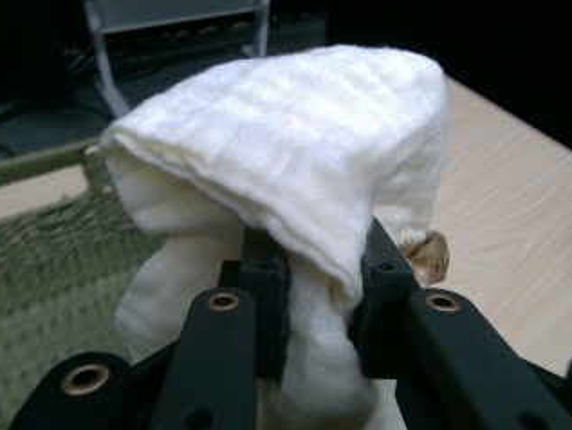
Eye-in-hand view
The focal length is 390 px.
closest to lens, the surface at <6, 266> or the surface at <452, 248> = the surface at <6, 266>
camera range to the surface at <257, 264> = 3 inches
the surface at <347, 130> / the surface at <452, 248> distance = 14 inches
